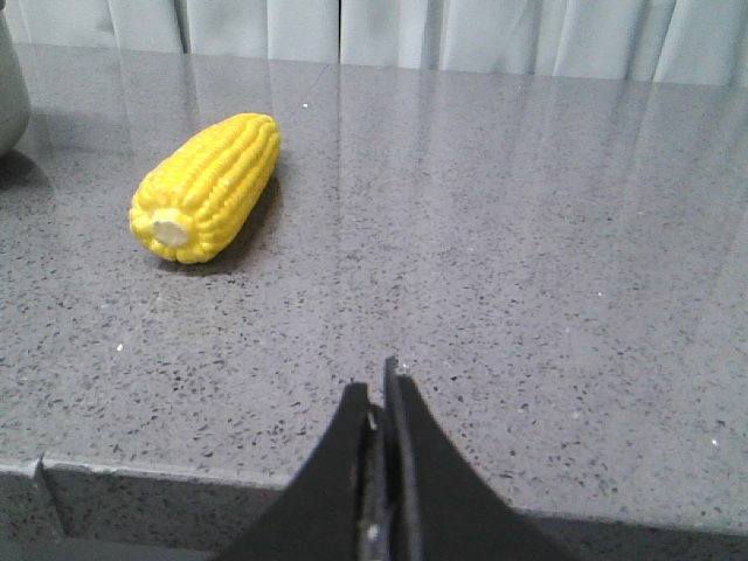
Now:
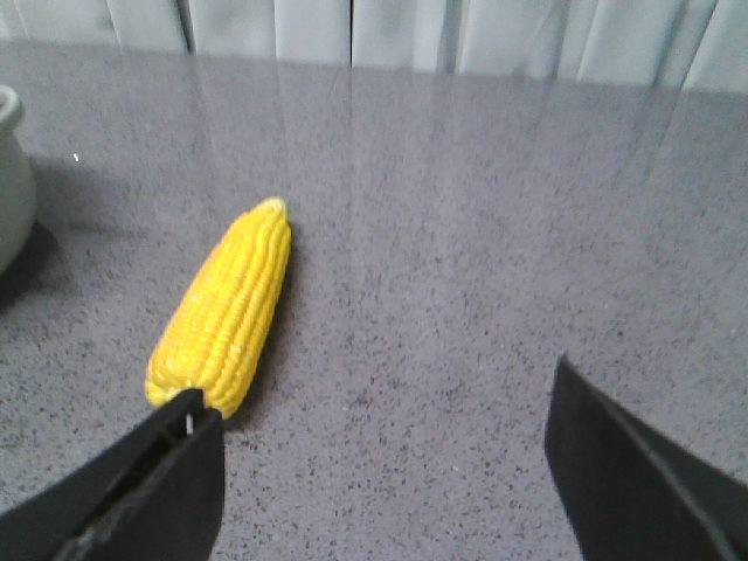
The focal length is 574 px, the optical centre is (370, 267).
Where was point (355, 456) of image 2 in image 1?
[346, 291]
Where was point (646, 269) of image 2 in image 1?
[631, 181]
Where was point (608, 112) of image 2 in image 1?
[583, 93]
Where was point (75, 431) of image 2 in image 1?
[52, 272]
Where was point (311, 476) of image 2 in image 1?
[300, 303]
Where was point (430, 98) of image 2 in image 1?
[415, 83]
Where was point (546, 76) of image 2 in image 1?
[524, 72]
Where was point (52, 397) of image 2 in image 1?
[30, 250]
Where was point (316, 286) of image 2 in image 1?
[305, 187]
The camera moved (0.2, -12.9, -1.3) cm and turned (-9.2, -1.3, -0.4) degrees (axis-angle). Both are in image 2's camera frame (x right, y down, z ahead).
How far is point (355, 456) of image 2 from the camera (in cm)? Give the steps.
Match in image 1: (346, 291)
Lens distortion: small
Without the rotation = (346, 291) rotated by (9.2, 1.3, 0.4) degrees = (359, 198)
Shift in y = 198 − 456 = -258 px
Pixels from centre = 198 − 267 = -69 px
Depth = (focal length × move down − pixels from centre × move ahead) ÷ shift = (574 × (-12.9) − (-69) × (-1.3)) ÷ (-258) = (-7404.6 − 89.7) ÷ (-258) = -7494.3 ÷ (-258) = 29.0 cm
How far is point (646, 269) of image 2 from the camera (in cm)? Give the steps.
Match in image 1: (631, 181)
Lens distortion: small
Without the rotation = (631, 181) rotated by (9.2, 1.3, 0.4) degrees = (658, 84)
Shift in y = 84 − 269 = -185 px
Pixels from centre = 84 − 267 = -183 px
Depth = (focal length × move down − pixels from centre × move ahead) ÷ shift = (574 × (-12.9) − (-183) × (-1.3)) ÷ (-185) = (-7404.6 − 237.9) ÷ (-185) = -7642.5 ÷ (-185) = 41.3 cm
